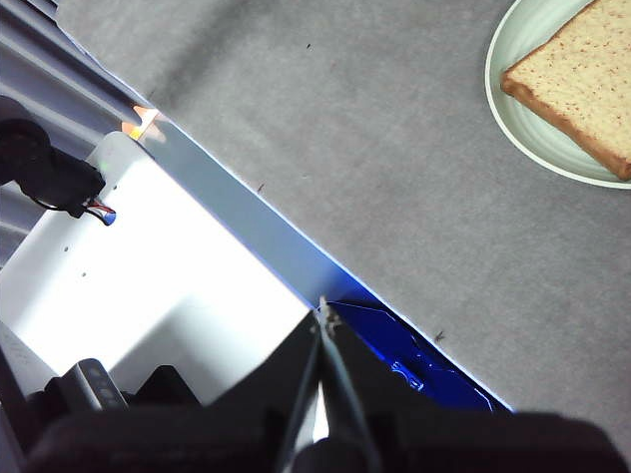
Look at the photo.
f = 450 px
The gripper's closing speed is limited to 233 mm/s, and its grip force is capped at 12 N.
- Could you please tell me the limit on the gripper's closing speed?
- 233 mm/s
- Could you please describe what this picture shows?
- A robot's dark gripper is seen above a grey surface with a slice of bread on a pale green plate, beside a white surface with dark mechanical parts and wiring.
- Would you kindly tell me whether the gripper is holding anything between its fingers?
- The gripper does not appear to be holding anything.
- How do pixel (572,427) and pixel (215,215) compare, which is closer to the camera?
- Pixel (572,427)
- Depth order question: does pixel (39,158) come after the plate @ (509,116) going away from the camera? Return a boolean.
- True
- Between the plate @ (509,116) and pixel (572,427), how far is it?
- 330 millimeters
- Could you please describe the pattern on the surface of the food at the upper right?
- Its pale surface is dotted with small reddish-brown specks.
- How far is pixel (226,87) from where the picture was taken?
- 500 millimeters
